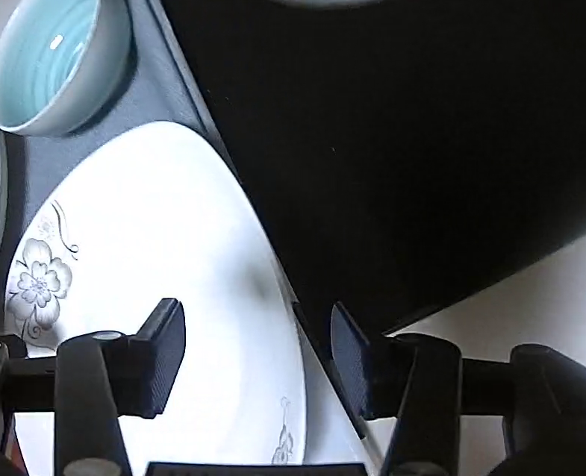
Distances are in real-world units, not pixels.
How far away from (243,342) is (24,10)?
27.7 centimetres

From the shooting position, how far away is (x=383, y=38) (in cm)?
23.9

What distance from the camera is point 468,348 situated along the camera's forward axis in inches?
8.03

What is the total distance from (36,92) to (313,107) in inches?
8.24

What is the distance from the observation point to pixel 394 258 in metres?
0.223

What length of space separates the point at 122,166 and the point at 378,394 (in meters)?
0.219

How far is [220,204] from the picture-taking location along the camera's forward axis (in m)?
0.242

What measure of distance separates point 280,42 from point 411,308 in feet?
0.479

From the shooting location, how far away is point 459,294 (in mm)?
208

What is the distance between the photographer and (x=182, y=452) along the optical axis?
25.0 centimetres

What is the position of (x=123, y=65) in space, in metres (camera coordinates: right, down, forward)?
(-0.103, -0.104, 0.316)

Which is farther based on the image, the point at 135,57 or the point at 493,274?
the point at 135,57

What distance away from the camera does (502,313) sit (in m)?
0.200

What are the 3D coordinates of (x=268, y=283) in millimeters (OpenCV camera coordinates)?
(-10, 19, 229)

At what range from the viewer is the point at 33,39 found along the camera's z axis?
0.340 metres

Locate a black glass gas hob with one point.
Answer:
(500,126)

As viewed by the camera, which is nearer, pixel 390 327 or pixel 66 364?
pixel 66 364
